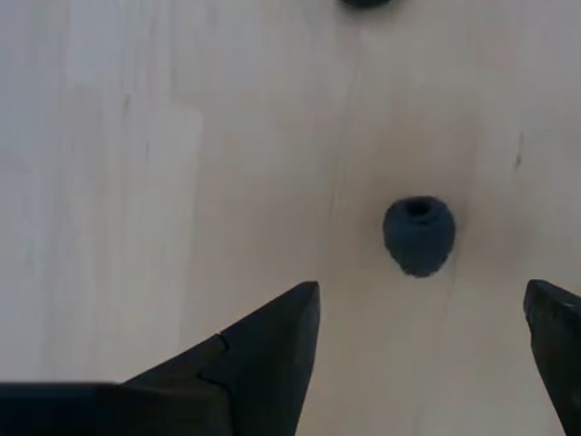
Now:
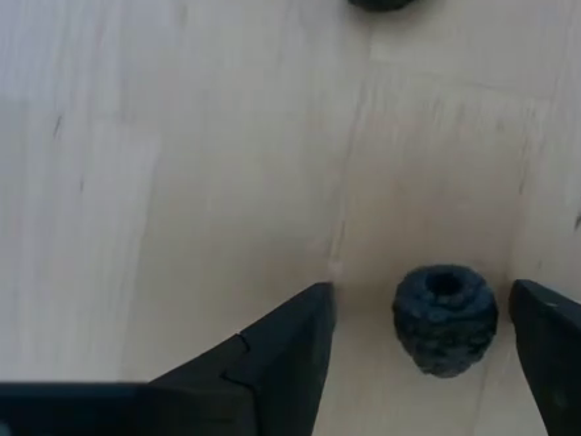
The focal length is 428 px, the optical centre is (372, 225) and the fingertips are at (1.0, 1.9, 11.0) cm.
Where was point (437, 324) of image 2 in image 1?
[412, 235]
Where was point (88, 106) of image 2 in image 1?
[151, 92]
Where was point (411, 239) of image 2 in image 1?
[394, 179]
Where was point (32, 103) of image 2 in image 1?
[104, 90]
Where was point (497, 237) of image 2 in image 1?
[456, 176]
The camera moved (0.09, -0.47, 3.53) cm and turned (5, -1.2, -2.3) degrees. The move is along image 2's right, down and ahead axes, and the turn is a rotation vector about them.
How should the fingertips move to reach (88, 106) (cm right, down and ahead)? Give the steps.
Same point in image 1: (151, 92)
Lens distortion: small
Corrected for the turn = (151, 92) rotated by (-5, 1.2, 2.3) degrees = (172, 125)
Parallax in x = 172 − 88 = 84 px
Pixels from centre = 172 − 372 = -200 px
Depth = (focal length × move right − pixels from centre × move ahead) ÷ parallax = (428 × 0.09 − (-200) × 3.53) ÷ 84 = (38.52 − (-706)) ÷ 84 = 744.52 ÷ 84 = 8.9 cm
Right of the camera = (x − centre x) × depth ÷ focal length = (88 − 372) × 8.9 ÷ 428 = -5.9 cm
Down from the camera = (y − centre y) × depth ÷ focal length = (106 − 225) × 8.9 ÷ 428 = -2.5 cm
From the fingertips = (right, down, depth) − fingertips = (-5.9, -2.5, 8.9) − (1.0, 1.9, 11.0) = (-6.9, -4.4, -2.1) cm
If I closed now, would that point be between the fingertips? no
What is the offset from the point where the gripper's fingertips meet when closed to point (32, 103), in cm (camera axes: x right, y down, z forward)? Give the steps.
Same point in image 1: (104, 90)
Lens distortion: small
Corrected for the turn = (104, 90) rotated by (-5, 1.2, 2.3) degrees = (127, 121)
Parallax in x = 127 − 32 = 95 px
Pixels from centre = 127 − 372 = -245 px
Depth = (focal length × move right − pixels from centre × move ahead) ÷ parallax = (428 × 0.09 − (-245) × 3.53) ÷ 95 = (38.52 − (-864.85)) ÷ 95 = 903.37 ÷ 95 = 9.5 cm
Right of the camera ≈ -7.7 cm
Down from the camera ≈ -2.8 cm
From the fingertips = (right, down, depth) − fingertips = (-7.7, -2.8, 9.5) − (1.0, 1.9, 11.0) = (-8.7, -4.7, -1.5) cm
If I closed now, would that point be between the fingertips? no
